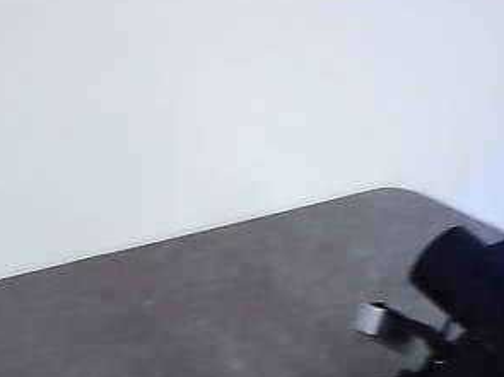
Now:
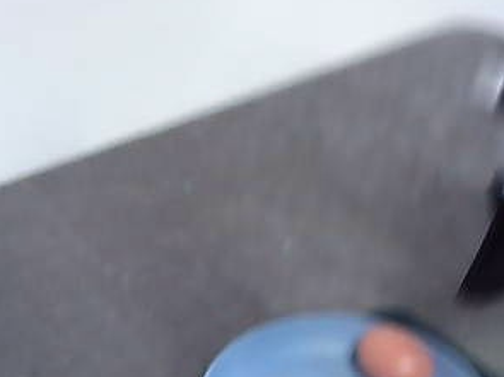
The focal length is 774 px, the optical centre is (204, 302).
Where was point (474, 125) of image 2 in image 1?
[402, 278]
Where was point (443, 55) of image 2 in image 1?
[378, 215]
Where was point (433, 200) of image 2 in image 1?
[366, 339]
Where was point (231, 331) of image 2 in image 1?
out of view
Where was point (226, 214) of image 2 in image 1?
[182, 332]
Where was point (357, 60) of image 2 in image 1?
[304, 211]
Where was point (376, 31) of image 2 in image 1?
[322, 188]
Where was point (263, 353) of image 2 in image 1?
out of view
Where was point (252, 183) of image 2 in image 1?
[206, 307]
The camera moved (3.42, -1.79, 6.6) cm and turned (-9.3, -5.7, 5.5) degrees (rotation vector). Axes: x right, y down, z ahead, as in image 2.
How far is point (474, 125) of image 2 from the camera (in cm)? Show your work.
In image 1: (402, 278)
Lens distortion: small
Without the rotation = (402, 278) rotated by (9.3, 5.7, -5.5) degrees = (482, 124)
Shift in x = 482 - 474 = 8 px, too small to triangulate
Estimated depth ≈ 88.0 cm
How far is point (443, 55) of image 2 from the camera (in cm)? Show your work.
In image 1: (378, 215)
Lens distortion: small
Without the rotation = (378, 215) rotated by (9.3, 5.7, -5.5) degrees = (453, 58)
Shift in x = 453 - 443 = 10 px
Pixels from centre = 453 - 204 = 249 px
Depth = (focal length × move right - pixels from centre × move ahead) / shift = (774 × 3.42 - 249 × 6.6) / 10 = (2647.08 - 1643.4) / 10 = 1003.68 / 10 = 100.4 cm
